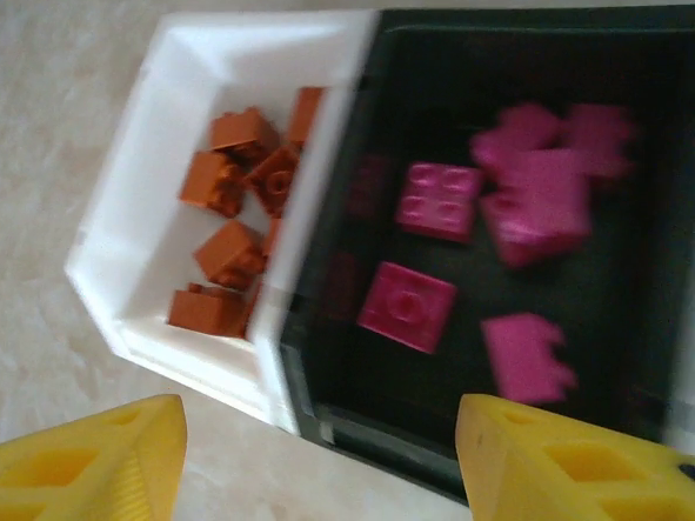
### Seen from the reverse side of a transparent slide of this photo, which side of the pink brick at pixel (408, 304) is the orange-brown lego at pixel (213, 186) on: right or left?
right

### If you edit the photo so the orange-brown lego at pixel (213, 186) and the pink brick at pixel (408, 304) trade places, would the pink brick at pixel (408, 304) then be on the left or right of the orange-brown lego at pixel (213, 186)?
left

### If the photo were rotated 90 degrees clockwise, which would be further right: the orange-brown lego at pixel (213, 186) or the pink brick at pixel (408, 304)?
the orange-brown lego

